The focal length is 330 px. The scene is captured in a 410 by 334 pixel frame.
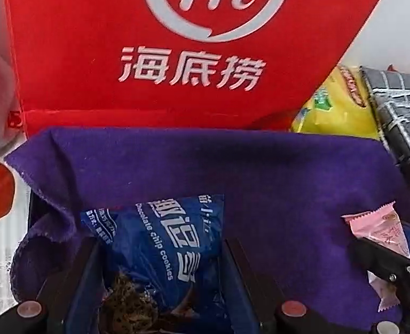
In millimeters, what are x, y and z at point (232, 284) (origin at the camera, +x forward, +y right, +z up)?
(93, 9, -34)

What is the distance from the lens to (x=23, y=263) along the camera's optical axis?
5.59 inches

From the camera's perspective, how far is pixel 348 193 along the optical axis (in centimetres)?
29.9

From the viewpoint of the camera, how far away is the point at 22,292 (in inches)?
5.24

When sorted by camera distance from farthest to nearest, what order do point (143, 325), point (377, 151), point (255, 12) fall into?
point (377, 151)
point (255, 12)
point (143, 325)

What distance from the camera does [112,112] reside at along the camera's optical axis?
0.216m

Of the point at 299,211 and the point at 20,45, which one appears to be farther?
the point at 299,211

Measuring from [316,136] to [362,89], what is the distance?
13.0 cm

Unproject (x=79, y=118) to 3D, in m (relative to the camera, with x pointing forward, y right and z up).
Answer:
(0.211, -0.085, 0.033)

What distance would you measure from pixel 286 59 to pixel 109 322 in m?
0.191

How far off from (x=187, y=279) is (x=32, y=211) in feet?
0.384

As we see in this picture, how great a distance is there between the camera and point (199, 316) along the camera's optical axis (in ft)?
0.324

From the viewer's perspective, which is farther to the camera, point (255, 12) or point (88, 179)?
point (88, 179)

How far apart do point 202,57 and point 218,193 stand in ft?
0.349

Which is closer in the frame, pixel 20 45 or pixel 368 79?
pixel 20 45

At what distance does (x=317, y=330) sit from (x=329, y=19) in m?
0.189

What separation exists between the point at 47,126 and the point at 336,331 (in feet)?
0.677

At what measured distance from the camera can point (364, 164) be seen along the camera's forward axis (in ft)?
1.010

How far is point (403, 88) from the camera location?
0.369 m

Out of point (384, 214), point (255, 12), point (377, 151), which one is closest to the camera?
point (255, 12)

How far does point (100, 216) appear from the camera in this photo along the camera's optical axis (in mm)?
110

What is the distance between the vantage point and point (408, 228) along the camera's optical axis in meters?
0.201

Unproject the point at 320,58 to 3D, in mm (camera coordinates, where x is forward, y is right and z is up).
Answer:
(218, 85, 77)
